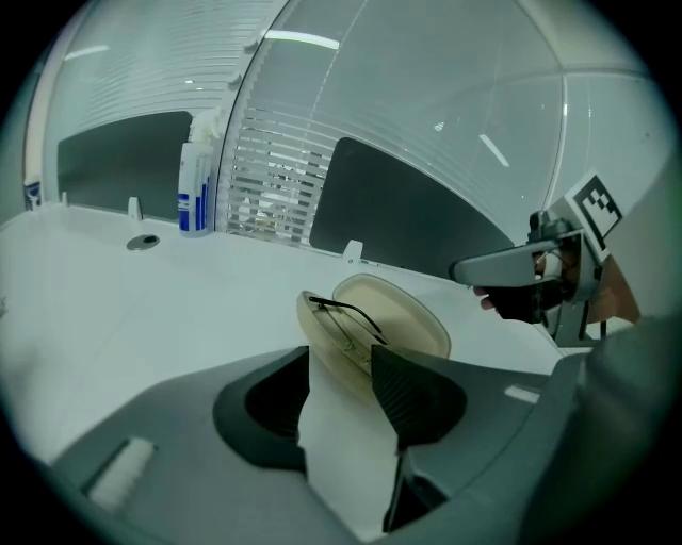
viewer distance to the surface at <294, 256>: 34.2 centimeters
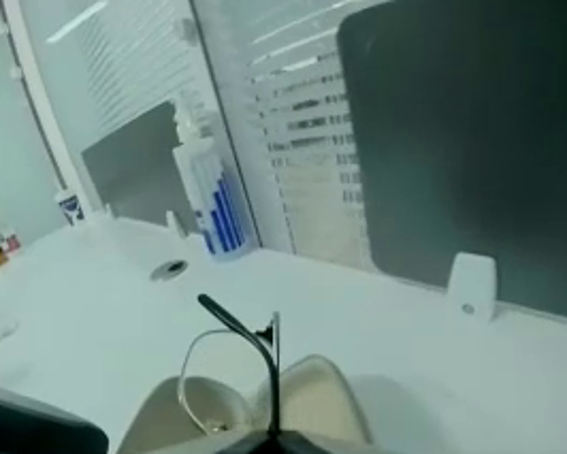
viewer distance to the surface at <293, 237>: 45.7 centimeters
